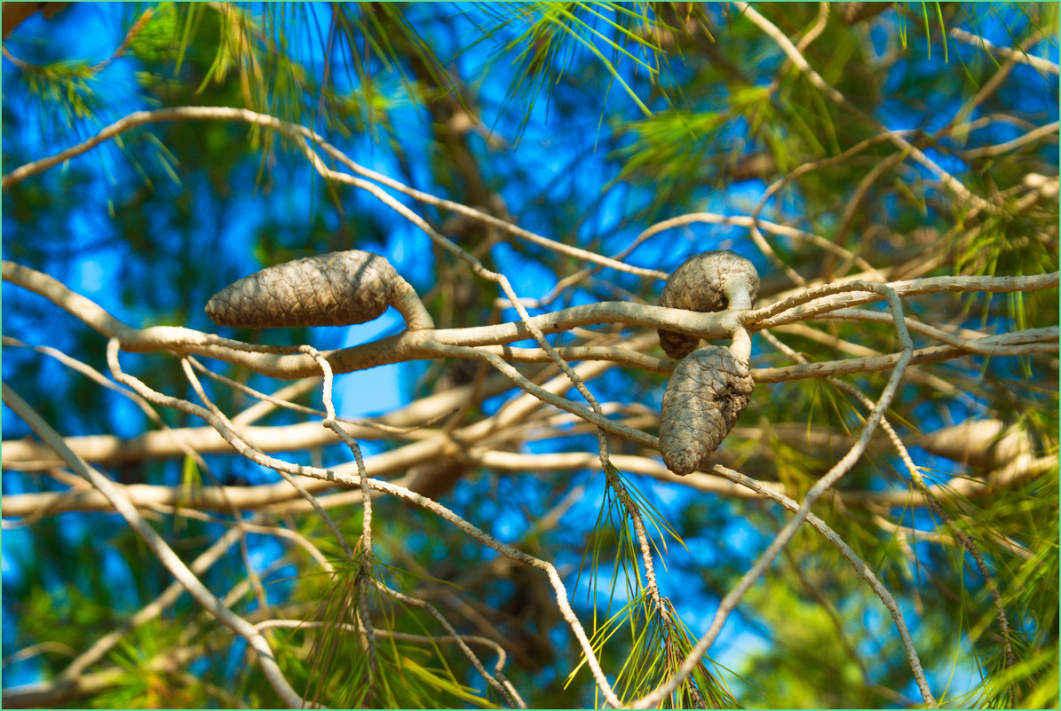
Q1. How far from the elongated pine cone at <319, 294> is the spot at pixel <374, 280>?
A1. Best guess: 0.024 m.

Q2. Give me the depth of the elongated pine cone at <319, 294>.
A2. Its depth is about 0.371 m.

Q3. What is the distance between the spot at pixel <724, 291> and the spot at pixel <556, 54>, measured point to point?
A3. It's about 0.158 m.

Q4. delta depth the spot at pixel <556, 54> vs the spot at pixel <724, 386>?
A4. The gap is 0.114 m.

Q5. Depth estimate for the spot at pixel <724, 291>, please.
A5. Around 0.357 m.

Q6. If I'm looking through this camera, how far away is the spot at pixel <374, 280>?
A6. 0.379 m, roughly.

